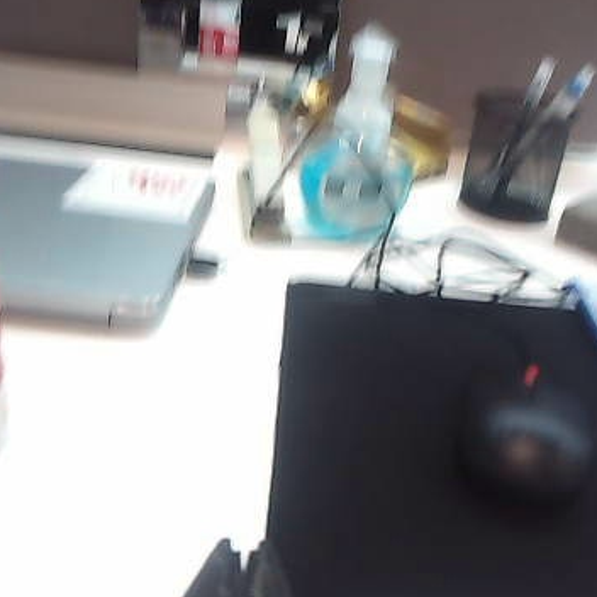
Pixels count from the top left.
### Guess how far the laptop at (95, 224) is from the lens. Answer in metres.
~0.525 m

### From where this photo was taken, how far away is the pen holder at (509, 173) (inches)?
~26.3 in

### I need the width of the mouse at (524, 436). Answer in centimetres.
~5.9 cm

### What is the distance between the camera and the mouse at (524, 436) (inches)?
~13.7 in

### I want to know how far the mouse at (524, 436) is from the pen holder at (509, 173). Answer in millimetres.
~364 mm

